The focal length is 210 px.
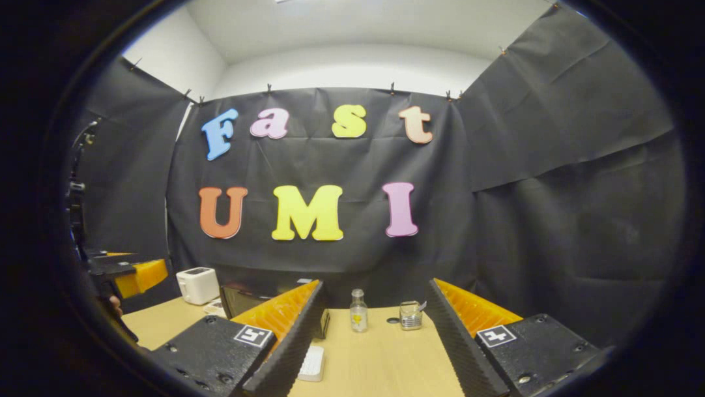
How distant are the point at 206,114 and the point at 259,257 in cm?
113.7

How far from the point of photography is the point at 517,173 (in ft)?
2.216

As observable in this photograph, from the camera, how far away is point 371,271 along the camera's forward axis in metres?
0.962

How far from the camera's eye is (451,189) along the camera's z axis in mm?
1028

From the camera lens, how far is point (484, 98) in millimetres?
859

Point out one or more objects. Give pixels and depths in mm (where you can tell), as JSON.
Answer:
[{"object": "oven", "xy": [242, 298], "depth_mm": 556}, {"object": "white ridged tray", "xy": [311, 362]}]

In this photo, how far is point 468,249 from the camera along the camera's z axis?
37.28 inches

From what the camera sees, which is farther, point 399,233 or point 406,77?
point 406,77

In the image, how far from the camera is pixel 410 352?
44.6cm

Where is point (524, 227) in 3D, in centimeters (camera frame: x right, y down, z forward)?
(68.4, 13.3, 62.5)

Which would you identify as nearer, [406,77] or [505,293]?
[505,293]

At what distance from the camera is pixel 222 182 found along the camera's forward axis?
39.29 inches

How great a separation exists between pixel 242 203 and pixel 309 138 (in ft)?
1.743

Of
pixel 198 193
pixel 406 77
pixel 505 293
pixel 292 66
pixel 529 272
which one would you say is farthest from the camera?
pixel 292 66

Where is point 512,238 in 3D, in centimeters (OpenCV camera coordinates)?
(67.6, 19.6, 68.6)

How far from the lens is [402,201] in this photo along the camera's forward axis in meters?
1.027

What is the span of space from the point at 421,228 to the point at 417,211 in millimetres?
99

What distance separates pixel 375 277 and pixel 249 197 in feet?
2.595
